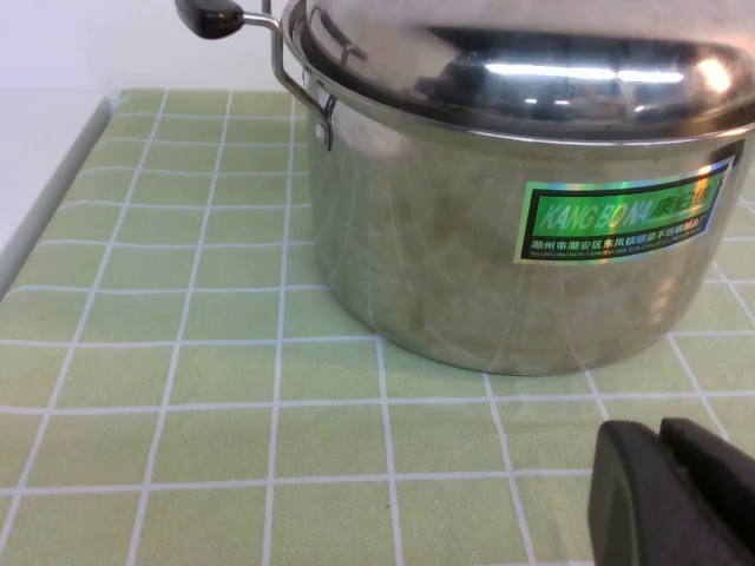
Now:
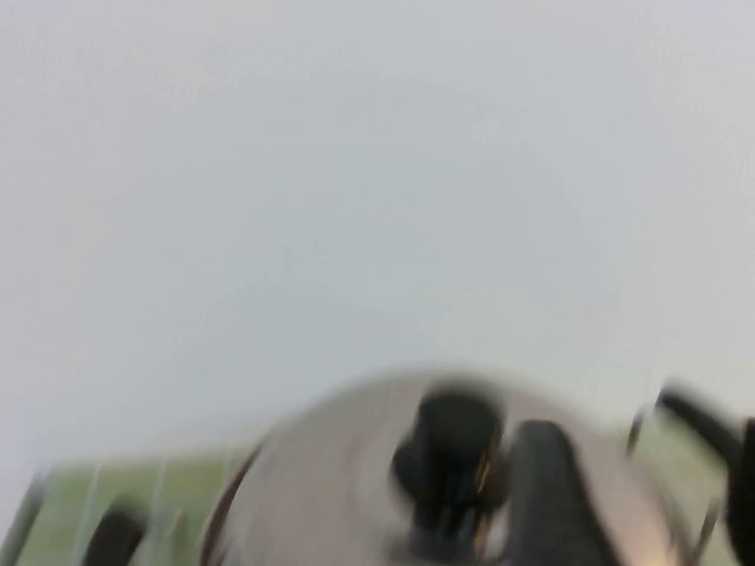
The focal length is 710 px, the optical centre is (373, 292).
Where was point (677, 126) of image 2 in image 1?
out of view
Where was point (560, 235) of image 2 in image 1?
out of view
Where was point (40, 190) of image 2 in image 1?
out of view
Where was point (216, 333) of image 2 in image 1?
out of view
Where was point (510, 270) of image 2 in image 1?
out of view
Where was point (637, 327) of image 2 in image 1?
out of view
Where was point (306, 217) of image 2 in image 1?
out of view
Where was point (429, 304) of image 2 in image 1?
out of view
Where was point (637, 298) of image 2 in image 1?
out of view
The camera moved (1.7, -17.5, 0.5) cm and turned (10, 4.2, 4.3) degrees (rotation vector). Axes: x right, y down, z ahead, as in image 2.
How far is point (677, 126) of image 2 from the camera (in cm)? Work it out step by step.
Same point in image 1: out of view, so can't triangulate
Depth ≈ 46.1 cm
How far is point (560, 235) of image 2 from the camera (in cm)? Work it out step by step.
Same point in image 1: out of view, so can't triangulate
Depth ≈ 49.3 cm
